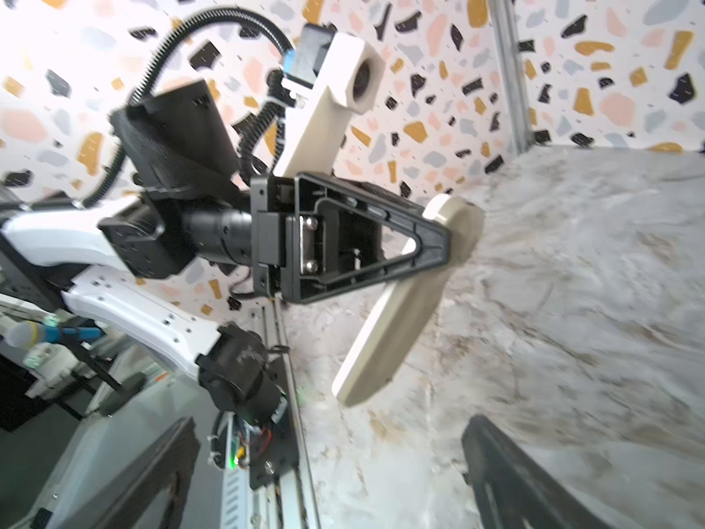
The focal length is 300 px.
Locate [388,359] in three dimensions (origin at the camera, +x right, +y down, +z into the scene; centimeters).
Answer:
(2.0, 5.0, 17.2)

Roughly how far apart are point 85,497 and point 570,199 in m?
0.98

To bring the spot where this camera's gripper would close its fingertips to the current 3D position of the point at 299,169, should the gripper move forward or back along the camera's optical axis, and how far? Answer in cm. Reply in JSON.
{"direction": "forward", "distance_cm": 8.6}

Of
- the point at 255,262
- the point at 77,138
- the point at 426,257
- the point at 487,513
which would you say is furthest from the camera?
the point at 77,138

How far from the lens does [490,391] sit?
353mm

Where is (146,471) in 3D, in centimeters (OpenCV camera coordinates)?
(-4.9, 4.6, 6.7)

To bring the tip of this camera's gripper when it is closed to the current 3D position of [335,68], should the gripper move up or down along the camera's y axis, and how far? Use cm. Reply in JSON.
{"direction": "up", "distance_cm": 15.0}

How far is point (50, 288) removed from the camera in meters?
0.32

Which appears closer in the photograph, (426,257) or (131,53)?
(426,257)

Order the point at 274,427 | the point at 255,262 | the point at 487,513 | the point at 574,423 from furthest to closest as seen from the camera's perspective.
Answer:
the point at 274,427, the point at 574,423, the point at 255,262, the point at 487,513

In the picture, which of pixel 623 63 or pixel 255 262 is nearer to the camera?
pixel 255 262

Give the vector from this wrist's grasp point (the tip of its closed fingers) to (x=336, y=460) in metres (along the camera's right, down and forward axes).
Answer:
(-0.013, 0.174, 0.271)

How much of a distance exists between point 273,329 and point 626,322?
0.56 m

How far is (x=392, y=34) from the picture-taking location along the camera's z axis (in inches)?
24.49

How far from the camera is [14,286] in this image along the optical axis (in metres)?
0.30

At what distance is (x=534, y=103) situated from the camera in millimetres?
721

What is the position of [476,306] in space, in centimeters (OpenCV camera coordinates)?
(18.1, 5.8, 45.3)

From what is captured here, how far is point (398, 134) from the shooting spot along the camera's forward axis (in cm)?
70.1

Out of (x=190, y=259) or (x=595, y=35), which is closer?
(x=190, y=259)

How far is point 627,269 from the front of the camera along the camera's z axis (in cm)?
39.8

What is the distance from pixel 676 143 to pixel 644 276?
1.065ft

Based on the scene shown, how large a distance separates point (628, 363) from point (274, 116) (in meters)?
0.40

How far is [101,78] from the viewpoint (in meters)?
0.49

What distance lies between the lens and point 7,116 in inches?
18.52

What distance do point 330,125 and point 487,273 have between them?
0.40 m

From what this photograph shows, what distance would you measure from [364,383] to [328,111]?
5.94 inches

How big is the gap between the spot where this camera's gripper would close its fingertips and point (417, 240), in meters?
0.08
